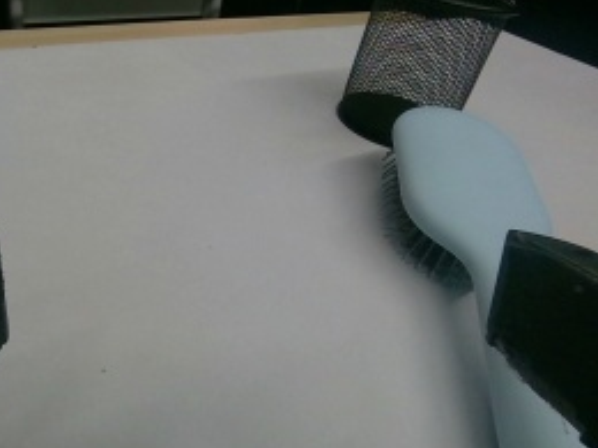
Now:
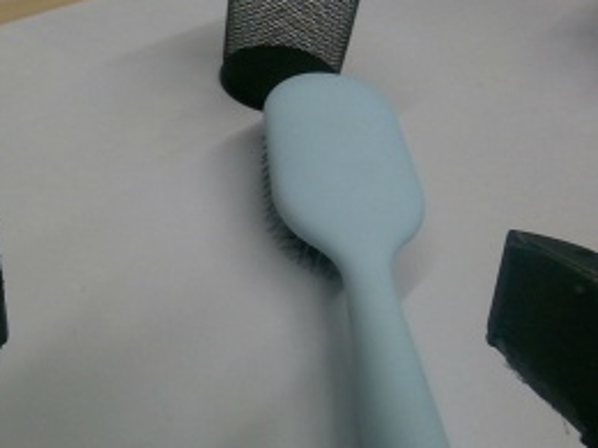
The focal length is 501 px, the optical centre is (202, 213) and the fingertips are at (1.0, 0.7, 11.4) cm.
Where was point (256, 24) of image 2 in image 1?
[379, 74]
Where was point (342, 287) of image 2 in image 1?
[470, 287]
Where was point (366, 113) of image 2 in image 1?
[493, 146]
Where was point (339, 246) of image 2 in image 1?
[469, 247]
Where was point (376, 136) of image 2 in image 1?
[503, 165]
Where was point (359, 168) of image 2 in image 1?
[490, 186]
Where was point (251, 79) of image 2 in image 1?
[370, 115]
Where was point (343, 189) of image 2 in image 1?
[475, 199]
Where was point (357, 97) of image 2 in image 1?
[484, 131]
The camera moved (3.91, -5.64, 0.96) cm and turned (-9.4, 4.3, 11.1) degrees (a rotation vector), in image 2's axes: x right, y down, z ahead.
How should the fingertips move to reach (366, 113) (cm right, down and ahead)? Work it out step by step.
Match in image 1: (493, 146)
Lens distortion: small
Without the rotation = (493, 146) rotated by (9.4, -4.3, -11.1) degrees = (430, 12)
Disparity in y = 12 - 113 = -101 px
Pixels from centre = 12 - 213 = -201 px
Depth = (focal length · move down - pixels from centre · move ahead) / disparity = (501 · (-5.64) - (-201) · 0.96) / (-101) = (-2825.64 - (-192.96)) / (-101) = -2632.68 / (-101) = 26.1 cm
Right of the camera = (x - centre x) · depth / focal length = (366 - 202) · 26.1 / 501 = 8.5 cm
Down from the camera = (y - centre y) · depth / focal length = (113 - 213) · 26.1 / 501 = -5.2 cm
Offset = (right, down, depth) - fingertips = (8.5, -5.2, 26.1) - (1.0, 0.7, 11.4) = (7.5, -5.9, 14.7) cm
Is that point where the fingertips would close? no
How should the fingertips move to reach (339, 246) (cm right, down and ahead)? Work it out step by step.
Match in image 1: (469, 247)
Lens distortion: small
Without the rotation = (469, 247) rotated by (9.4, -4.3, -11.1) degrees = (419, 118)
Disparity in y = 118 - 246 = -128 px
Pixels from centre = 118 - 213 = -95 px
Depth = (focal length · move down - pixels from centre · move ahead) / disparity = (501 · (-5.64) - (-95) · 0.96) / (-128) = (-2825.64 - (-91.2)) / (-128) = -2734.44 / (-128) = 21.4 cm
Right of the camera = (x - centre x) · depth / focal length = (339 - 202) · 21.4 / 501 = 5.9 cm
Down from the camera = (y - centre y) · depth / focal length = (246 - 213) · 21.4 / 501 = 1.4 cm
Offset = (right, down, depth) - fingertips = (5.9, 1.4, 21.4) - (1.0, 0.7, 11.4) = (4.9, 0.7, 10.0) cm
Is that point where the fingertips would close? no
